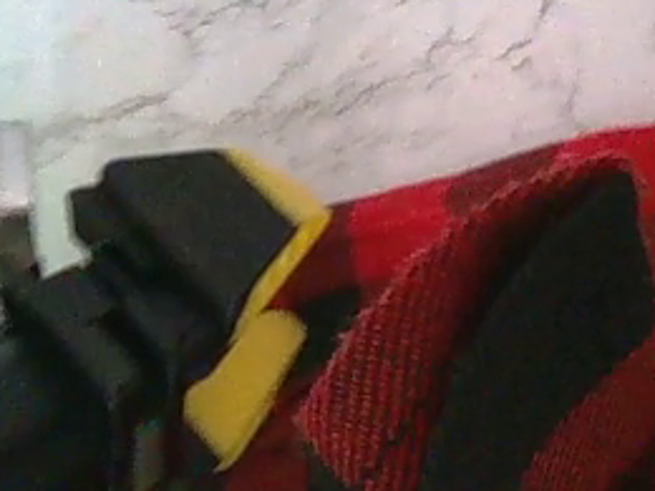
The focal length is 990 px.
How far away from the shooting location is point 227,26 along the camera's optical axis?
427 millimetres

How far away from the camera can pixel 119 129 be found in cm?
45.9

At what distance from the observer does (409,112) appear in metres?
0.365

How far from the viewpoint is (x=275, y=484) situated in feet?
1.210

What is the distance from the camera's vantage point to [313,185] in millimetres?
387

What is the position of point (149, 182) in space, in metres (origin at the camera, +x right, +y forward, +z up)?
(-0.049, 0.291, 0.017)

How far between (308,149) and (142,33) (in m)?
0.115

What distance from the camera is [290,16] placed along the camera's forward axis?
0.406 meters

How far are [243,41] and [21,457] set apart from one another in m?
0.209

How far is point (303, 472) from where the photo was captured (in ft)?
1.191

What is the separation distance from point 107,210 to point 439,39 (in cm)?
14.2

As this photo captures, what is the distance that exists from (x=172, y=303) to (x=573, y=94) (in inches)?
5.83

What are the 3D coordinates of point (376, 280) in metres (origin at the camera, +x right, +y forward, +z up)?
(0.018, 0.343, -0.012)

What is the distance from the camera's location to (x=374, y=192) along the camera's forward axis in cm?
36.9

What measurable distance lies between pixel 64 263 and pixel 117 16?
11.5 cm

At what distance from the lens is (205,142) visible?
0.425 metres

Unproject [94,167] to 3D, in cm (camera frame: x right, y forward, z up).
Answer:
(-10.3, 46.5, 3.4)

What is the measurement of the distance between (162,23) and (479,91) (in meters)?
0.168
